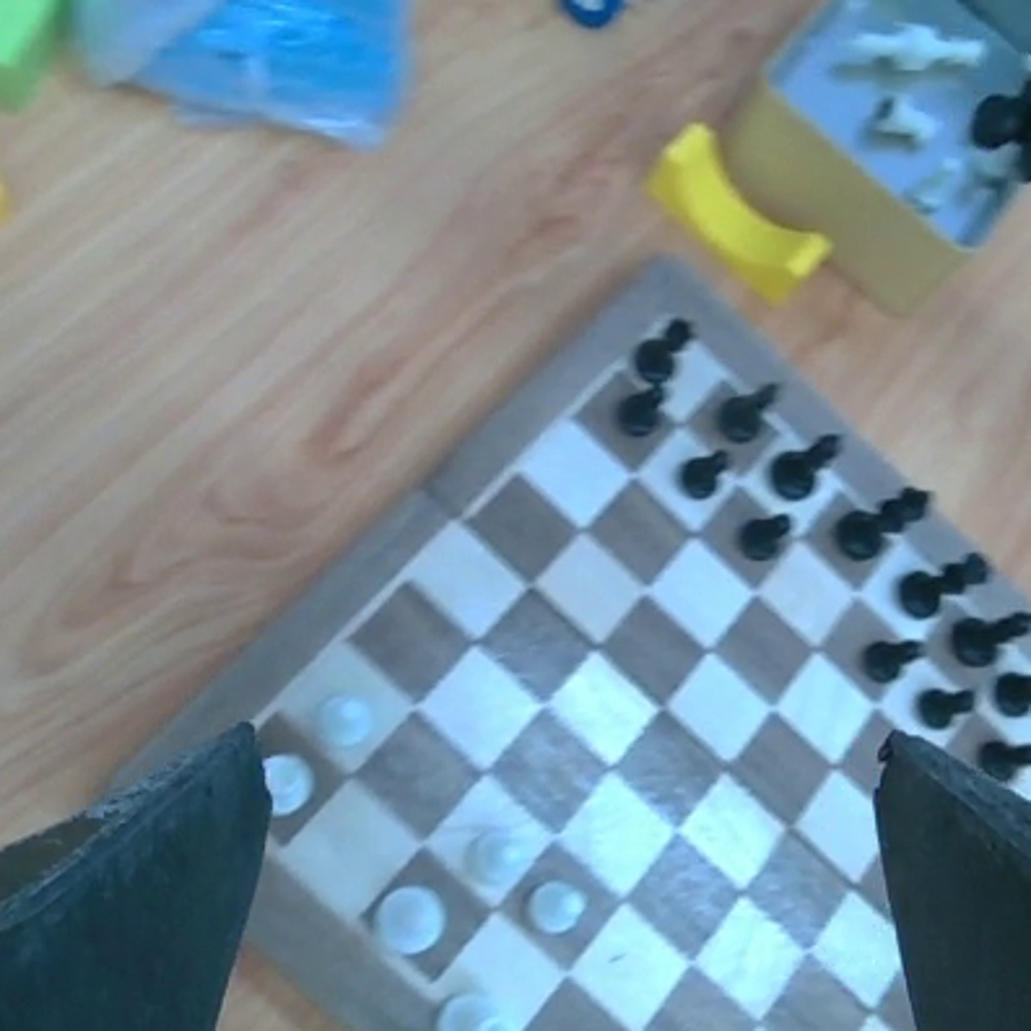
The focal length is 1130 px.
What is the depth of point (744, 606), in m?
0.407
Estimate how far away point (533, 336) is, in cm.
43.7
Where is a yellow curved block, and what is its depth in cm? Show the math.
Pixel: (764, 250)
Opposite edges: (665, 149), (804, 279)
Span in pixels = √((804 - 665)² + (279 - 149)²) = 190 px
Real span ≈ 7.6 cm
Distance = focal length · real span / span in pixels = 1130 · 7.6 / 190 = 45.2 cm
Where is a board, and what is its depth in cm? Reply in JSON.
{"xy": [627, 705], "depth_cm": 38.2}
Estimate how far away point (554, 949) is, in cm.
35.4
